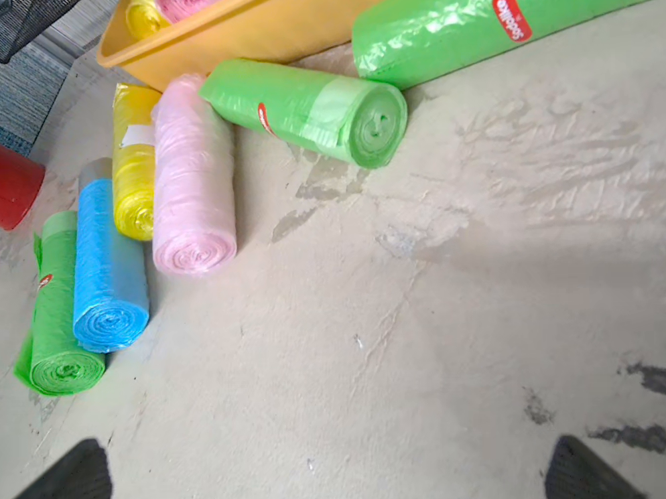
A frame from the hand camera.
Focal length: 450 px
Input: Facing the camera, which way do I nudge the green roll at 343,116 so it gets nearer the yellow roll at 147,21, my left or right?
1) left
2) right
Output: 2
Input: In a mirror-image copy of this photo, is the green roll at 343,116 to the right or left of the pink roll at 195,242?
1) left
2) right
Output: 1
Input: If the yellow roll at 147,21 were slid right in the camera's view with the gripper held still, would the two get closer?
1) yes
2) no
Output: 1
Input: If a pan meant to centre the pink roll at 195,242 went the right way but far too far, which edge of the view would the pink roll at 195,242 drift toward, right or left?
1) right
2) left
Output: 1
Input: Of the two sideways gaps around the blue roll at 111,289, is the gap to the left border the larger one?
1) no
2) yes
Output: 1
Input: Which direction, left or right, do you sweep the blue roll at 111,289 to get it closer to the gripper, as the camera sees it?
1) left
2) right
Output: 2
